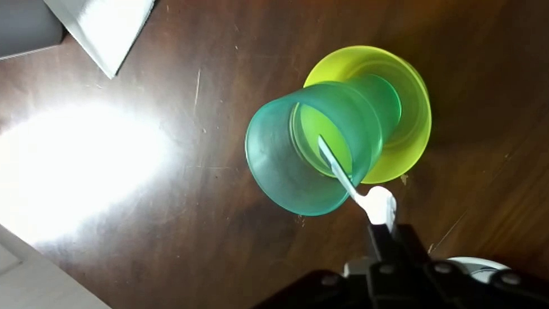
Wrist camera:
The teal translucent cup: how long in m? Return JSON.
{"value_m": 0.133}
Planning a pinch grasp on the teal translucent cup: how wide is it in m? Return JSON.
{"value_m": 0.084}
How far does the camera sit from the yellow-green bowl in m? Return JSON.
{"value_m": 0.364}
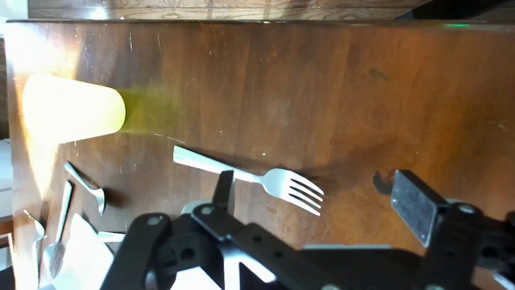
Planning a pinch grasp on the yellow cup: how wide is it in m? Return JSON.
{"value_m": 0.069}
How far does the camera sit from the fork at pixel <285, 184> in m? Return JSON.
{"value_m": 0.268}
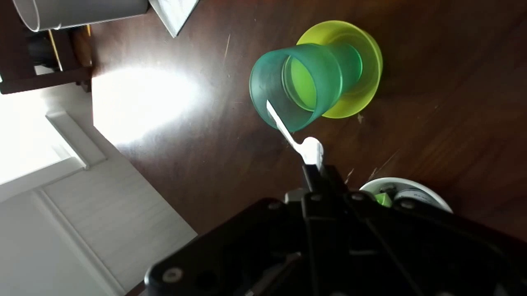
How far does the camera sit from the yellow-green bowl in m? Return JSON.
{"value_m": 0.381}
